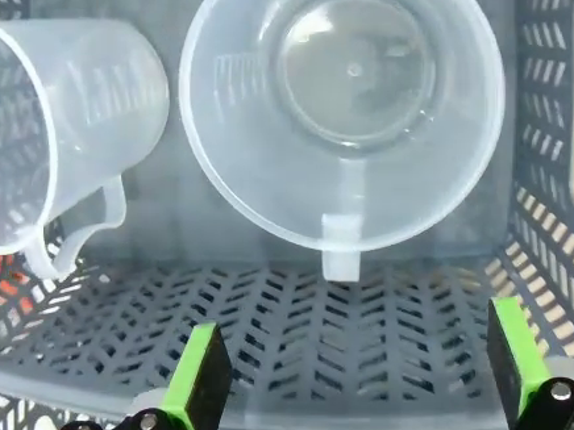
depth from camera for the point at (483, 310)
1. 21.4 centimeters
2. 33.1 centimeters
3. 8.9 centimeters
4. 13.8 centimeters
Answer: 1
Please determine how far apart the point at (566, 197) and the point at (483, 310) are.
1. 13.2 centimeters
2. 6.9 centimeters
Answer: 2
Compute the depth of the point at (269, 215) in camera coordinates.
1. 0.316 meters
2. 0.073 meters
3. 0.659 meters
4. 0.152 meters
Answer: 4
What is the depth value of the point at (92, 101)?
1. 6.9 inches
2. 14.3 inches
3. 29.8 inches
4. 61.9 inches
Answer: 1
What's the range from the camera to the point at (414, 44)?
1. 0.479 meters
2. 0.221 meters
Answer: 2
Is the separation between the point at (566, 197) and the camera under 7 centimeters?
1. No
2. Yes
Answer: 1
